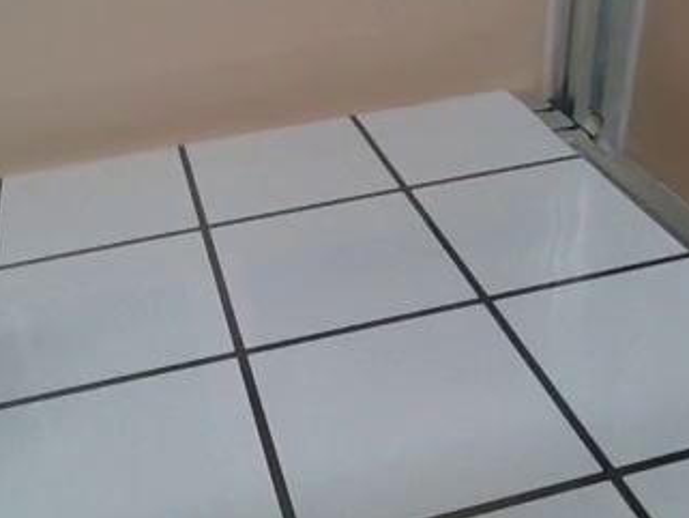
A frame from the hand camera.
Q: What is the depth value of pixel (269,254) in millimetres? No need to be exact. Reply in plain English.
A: Seen from the camera, pixel (269,254) lies at a depth of 380 mm.
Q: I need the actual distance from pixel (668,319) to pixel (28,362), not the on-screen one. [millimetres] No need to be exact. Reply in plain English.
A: The distance separating pixel (668,319) and pixel (28,362) is roughly 246 mm.
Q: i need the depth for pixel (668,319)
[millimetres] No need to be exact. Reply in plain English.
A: In camera coordinates, pixel (668,319) has a depth of 322 mm.
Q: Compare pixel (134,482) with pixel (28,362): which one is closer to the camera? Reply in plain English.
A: The nearer to the camera, of pixel (134,482) and pixel (28,362), is pixel (134,482).
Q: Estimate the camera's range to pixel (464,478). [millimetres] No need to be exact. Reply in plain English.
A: Seen from the camera, pixel (464,478) lies at a depth of 260 mm.
